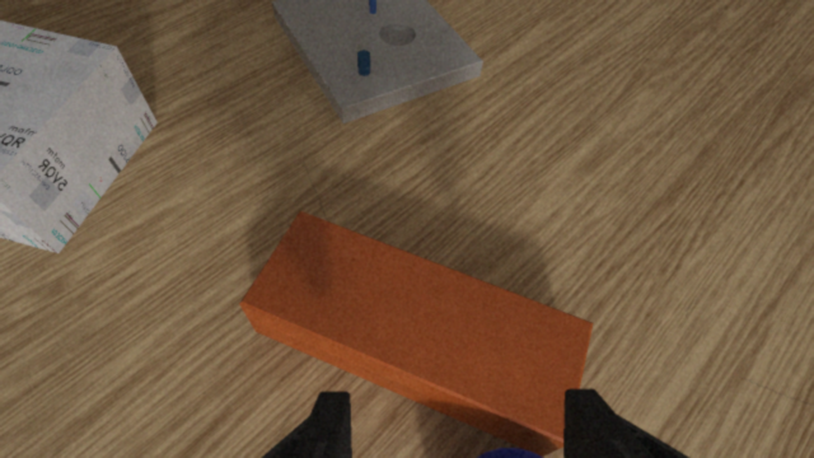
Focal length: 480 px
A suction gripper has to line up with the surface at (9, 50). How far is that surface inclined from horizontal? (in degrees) 0°.
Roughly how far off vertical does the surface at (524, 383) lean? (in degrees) 90°.
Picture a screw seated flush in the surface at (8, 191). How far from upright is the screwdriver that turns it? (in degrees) 90°.
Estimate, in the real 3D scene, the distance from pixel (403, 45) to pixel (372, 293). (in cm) 17.3cm.
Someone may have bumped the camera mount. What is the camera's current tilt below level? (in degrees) 58°.
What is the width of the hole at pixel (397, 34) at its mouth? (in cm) 2.1cm.
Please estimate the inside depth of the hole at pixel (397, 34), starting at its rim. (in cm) 0.5cm.
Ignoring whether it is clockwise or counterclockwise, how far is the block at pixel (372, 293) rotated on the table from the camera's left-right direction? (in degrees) 22°.
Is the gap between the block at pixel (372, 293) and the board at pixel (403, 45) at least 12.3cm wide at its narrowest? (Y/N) N.
